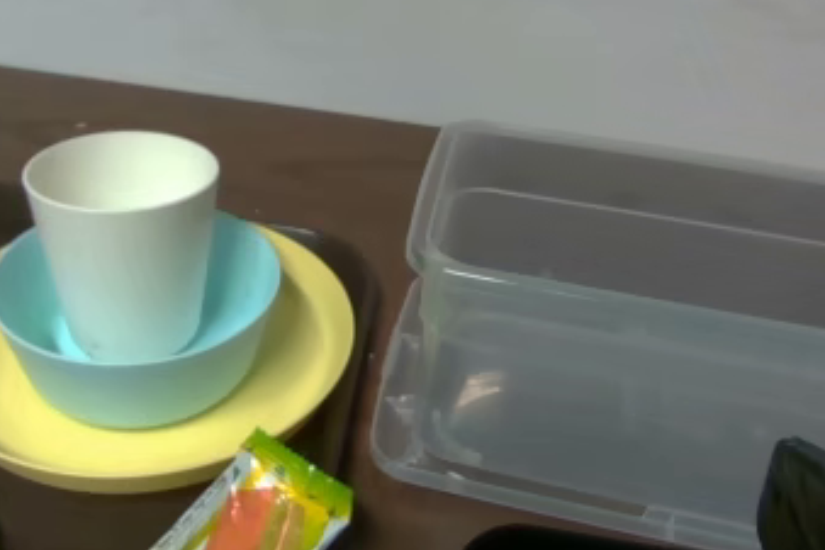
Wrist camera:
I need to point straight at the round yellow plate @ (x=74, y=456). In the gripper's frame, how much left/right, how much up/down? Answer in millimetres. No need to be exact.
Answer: 109 mm left / 134 mm down
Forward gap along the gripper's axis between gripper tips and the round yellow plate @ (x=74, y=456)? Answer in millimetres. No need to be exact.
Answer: 165 mm
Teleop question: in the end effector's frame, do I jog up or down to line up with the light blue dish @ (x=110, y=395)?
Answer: down
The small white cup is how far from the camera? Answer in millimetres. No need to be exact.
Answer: 345 mm
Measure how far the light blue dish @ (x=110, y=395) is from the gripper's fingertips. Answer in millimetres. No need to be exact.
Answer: 225 mm
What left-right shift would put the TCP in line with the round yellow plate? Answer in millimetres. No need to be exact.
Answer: 109 mm left
